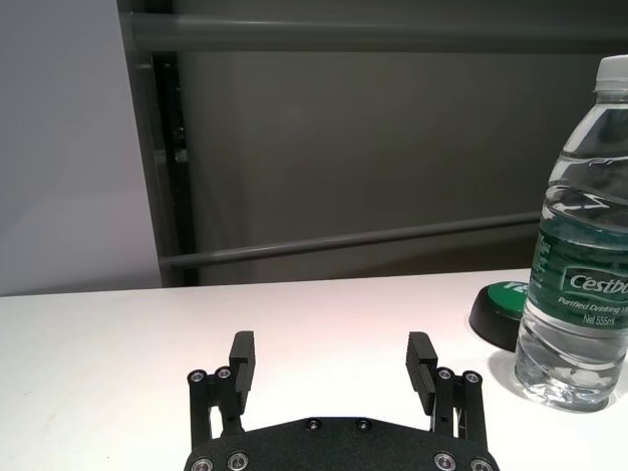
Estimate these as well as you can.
Question: Give the 3D distance separating the point at (231, 397) and the point at (225, 11). In millimetres, please. Number only.
Answer: 775

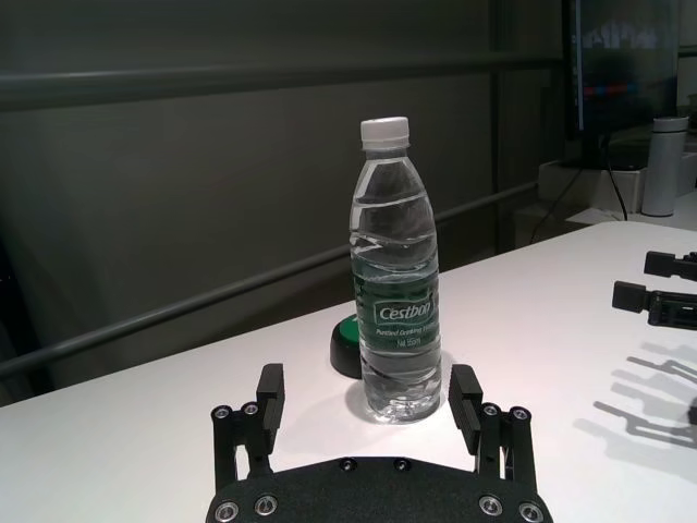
Question: Give the 3D distance separating the point at (64, 396) and the point at (270, 47). In millimetres, please. Number only.
Answer: 749

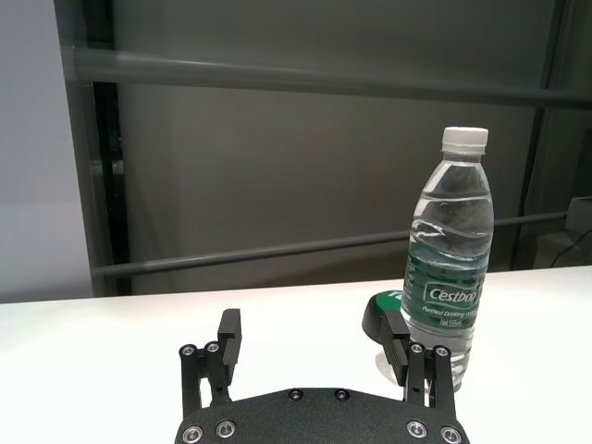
Question: Give the 3D distance separating the point at (255, 141) and the point at (543, 139). In millimetres, please. Number only.
Answer: 1016

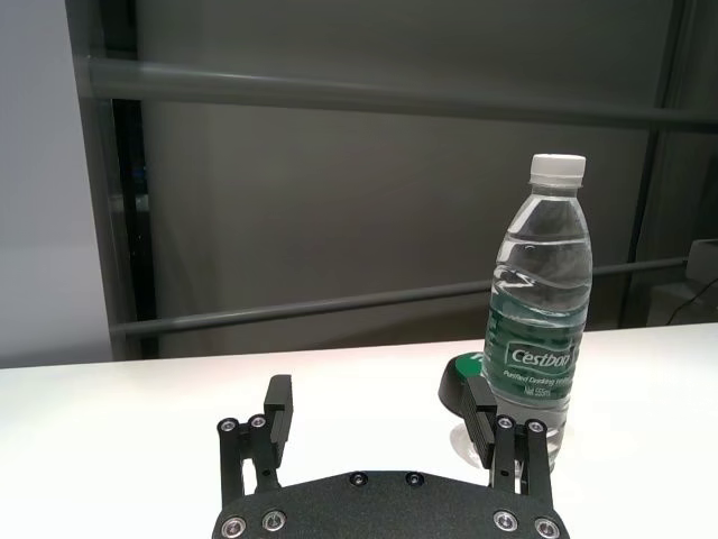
Question: Give the 3D distance separating the point at (687, 127) and the point at (643, 314). In millimetres, please. Number only.
Answer: 592

